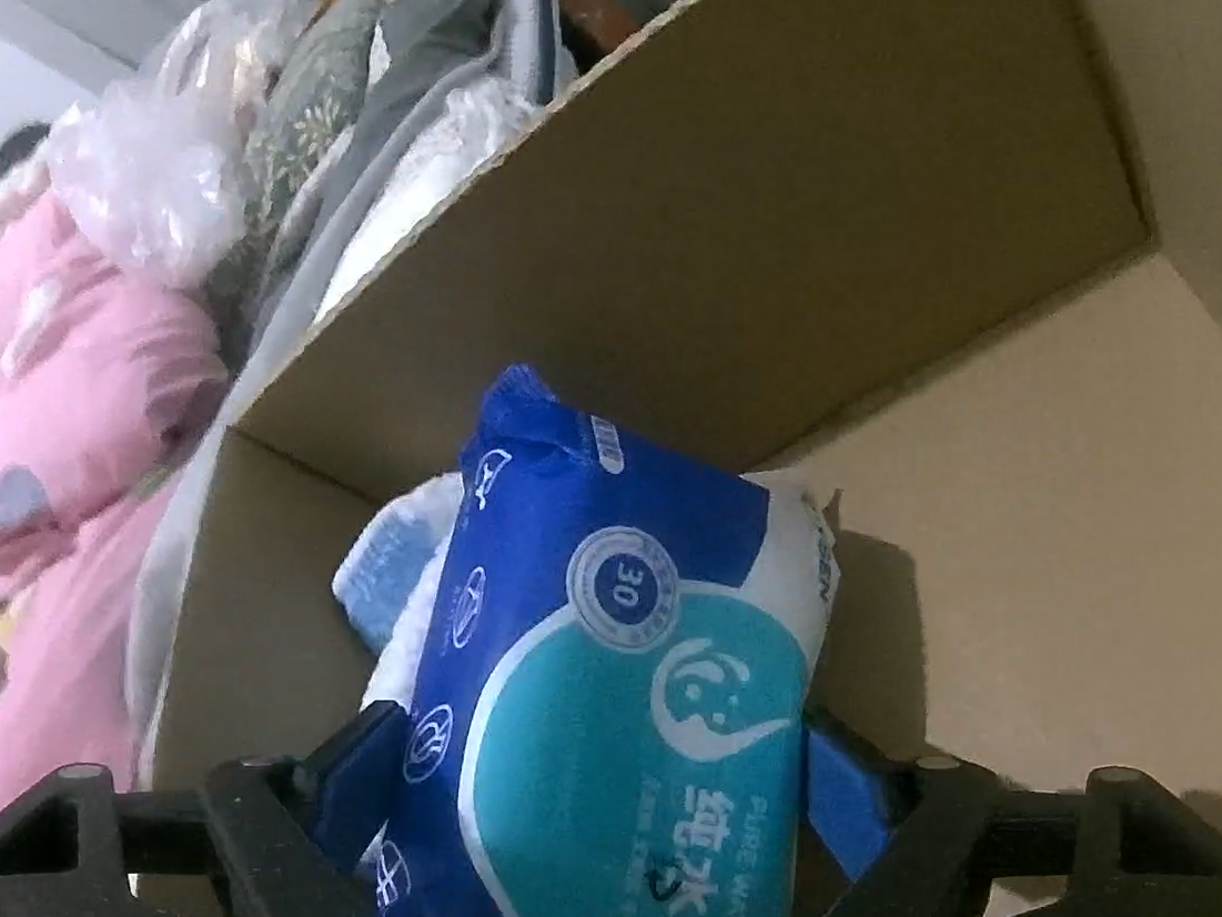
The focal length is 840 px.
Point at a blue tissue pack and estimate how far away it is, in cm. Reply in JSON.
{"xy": [599, 778], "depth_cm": 11.8}
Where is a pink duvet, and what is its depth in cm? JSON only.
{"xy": [32, 417], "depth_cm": 42.3}
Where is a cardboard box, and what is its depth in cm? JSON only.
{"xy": [1062, 208], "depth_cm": 14.8}
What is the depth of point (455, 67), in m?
0.483
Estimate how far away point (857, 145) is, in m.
0.140
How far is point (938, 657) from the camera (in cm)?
16.0
